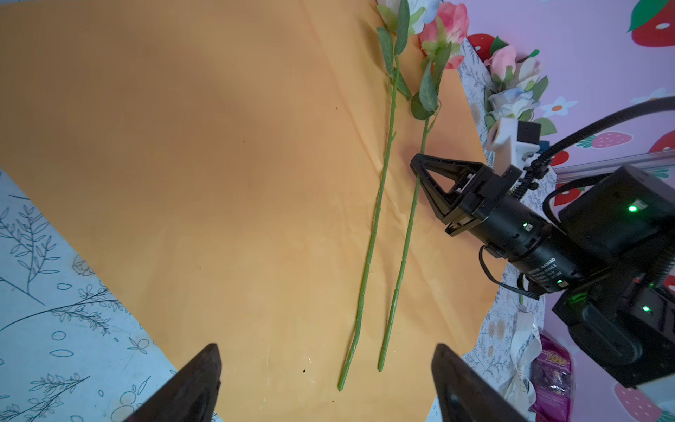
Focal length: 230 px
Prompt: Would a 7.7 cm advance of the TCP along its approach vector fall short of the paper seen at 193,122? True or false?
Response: True.

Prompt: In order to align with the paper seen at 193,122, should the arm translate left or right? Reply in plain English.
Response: In the photo, the paper seen at 193,122 is found to the left of the gripper.

